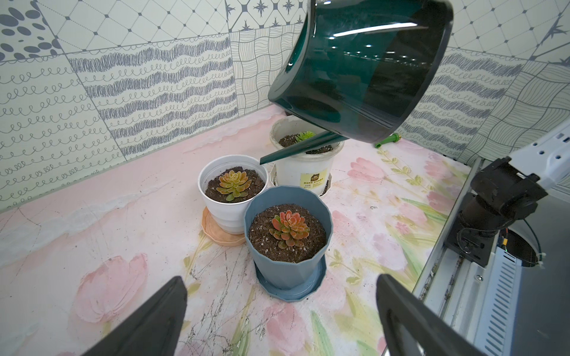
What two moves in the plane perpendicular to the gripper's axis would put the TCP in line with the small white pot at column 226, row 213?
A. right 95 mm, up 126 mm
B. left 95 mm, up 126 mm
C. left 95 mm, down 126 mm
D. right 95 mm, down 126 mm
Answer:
C
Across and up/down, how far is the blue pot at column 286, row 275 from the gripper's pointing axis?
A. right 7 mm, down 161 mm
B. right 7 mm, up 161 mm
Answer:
A
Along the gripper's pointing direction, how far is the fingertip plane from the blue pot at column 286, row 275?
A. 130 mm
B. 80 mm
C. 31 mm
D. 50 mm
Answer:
A
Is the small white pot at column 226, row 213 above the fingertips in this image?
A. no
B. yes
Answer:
B
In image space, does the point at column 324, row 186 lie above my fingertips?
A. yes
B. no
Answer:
A
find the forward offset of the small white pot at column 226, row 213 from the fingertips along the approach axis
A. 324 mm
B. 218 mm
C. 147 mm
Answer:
B
